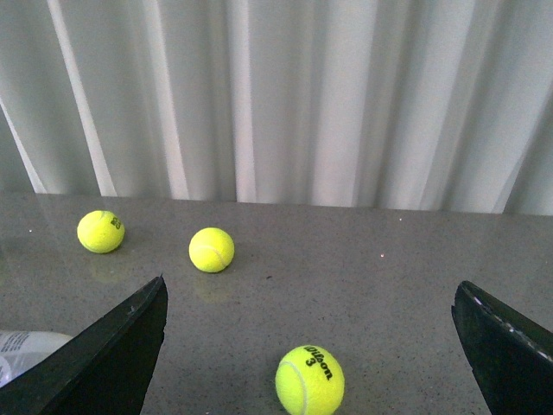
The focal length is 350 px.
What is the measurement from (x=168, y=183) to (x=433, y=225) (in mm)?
553

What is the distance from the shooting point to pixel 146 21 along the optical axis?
562 millimetres

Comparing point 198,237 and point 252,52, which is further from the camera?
point 252,52

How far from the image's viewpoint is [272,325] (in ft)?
1.462

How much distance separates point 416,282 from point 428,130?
0.291 meters

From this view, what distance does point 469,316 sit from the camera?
0.092 meters

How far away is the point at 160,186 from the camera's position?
0.755 metres

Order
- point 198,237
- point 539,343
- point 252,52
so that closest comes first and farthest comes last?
point 539,343 < point 198,237 < point 252,52

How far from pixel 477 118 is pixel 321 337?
0.516 m

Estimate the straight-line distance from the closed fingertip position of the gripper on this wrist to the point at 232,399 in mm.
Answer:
318

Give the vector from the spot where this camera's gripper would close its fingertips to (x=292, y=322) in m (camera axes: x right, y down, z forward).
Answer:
(0.012, 0.123, 0.351)

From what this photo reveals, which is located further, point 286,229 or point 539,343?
point 286,229

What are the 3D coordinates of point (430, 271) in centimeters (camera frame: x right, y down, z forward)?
(24.6, 9.6, 55.0)

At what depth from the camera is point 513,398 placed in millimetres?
77

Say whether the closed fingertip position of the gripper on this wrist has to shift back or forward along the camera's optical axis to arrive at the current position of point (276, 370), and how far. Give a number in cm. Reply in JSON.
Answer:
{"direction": "forward", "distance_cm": 28.9}

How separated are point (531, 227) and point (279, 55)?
0.590m

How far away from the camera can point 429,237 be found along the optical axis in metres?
0.638

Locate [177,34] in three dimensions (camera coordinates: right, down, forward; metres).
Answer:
(-0.165, -0.295, 0.567)

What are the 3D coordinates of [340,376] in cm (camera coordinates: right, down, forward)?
(6.2, 16.2, 33.6)

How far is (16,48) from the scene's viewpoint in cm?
59.2

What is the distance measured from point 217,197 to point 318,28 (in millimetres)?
388

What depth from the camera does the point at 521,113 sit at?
0.613 metres

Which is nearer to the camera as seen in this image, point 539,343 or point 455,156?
point 539,343

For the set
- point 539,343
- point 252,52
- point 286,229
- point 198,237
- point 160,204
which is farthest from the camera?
point 160,204

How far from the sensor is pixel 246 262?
559 millimetres

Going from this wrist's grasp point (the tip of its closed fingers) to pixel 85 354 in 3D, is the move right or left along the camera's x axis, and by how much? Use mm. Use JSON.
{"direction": "left", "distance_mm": 46}

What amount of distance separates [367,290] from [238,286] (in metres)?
0.190
